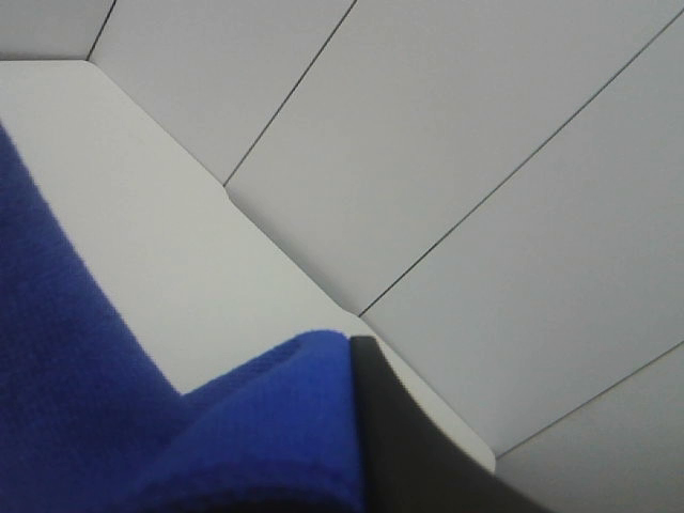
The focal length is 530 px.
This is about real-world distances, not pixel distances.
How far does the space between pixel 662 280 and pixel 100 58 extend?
72.6 cm

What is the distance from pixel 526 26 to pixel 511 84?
0.055m

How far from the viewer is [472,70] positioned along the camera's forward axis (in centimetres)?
55.4

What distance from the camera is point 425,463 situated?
0.071m

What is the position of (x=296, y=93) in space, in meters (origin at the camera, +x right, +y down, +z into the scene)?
(-0.054, -0.171, 0.633)

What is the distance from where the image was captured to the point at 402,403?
0.088m

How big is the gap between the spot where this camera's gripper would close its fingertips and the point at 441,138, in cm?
50.0

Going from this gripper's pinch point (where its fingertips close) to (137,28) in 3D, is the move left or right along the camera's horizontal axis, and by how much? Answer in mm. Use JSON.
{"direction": "left", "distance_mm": 259}

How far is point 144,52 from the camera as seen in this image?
690mm

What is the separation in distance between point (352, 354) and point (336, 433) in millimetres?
27

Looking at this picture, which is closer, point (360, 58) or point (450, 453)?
point (450, 453)

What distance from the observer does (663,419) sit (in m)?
0.599

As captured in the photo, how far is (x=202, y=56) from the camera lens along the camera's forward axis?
66.2 centimetres

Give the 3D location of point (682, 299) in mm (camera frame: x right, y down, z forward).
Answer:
(349, 63, 554)

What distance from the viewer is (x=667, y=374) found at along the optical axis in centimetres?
58.2

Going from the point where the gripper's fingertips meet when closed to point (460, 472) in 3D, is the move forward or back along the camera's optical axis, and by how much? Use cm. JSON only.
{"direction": "back", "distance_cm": 5.2}

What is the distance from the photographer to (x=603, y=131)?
529 mm

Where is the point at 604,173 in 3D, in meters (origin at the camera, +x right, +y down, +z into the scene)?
(0.263, -0.065, 0.541)

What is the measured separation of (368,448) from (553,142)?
534mm

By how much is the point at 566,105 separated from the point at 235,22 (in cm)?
38.1

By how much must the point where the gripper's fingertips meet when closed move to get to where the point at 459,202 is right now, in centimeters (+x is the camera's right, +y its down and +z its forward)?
(13.2, -7.2, 48.4)

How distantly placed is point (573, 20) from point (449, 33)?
0.380 ft

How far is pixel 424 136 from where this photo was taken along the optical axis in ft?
1.948

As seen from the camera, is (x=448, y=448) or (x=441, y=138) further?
(x=441, y=138)

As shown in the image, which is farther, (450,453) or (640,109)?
(640,109)
